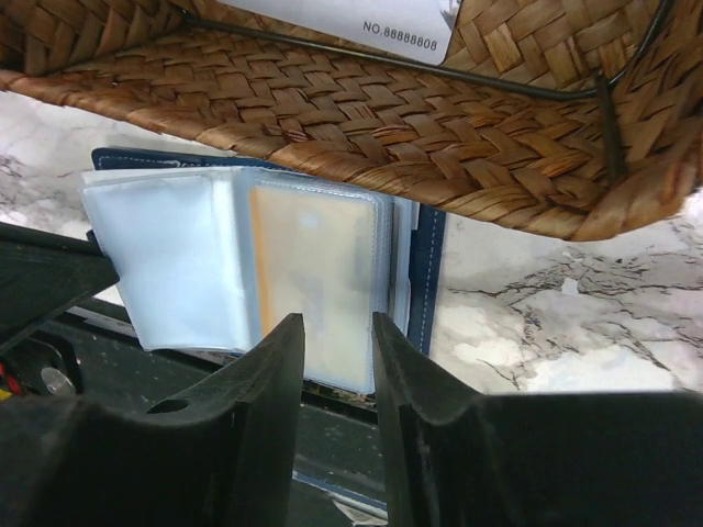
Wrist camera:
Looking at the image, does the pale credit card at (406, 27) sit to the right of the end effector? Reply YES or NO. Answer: YES
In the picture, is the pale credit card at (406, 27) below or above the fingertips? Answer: above
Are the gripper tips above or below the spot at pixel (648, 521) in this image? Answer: above
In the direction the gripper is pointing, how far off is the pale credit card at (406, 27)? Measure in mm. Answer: 63
